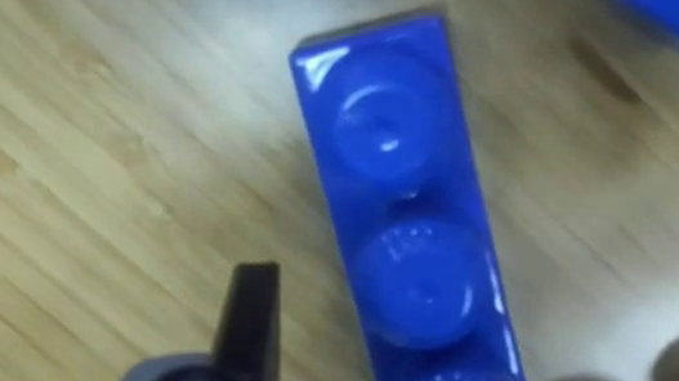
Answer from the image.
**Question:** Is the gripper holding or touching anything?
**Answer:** No, the gripper doesn't appear to be holding or touching anything.

**Question:** From this vantage point, how far off is the long blue block at 427,278 in cm? Just the number.
**Answer:** 17

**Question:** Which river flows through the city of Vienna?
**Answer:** The Danube

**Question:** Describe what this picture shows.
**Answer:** A close-up view shows a shiny blue toy brick with round studs lying on a light wooden surface, with dark parts of what looks like a gripper at the bottom edge.

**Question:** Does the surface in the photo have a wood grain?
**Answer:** Yes, the surface has a visible wood grain.

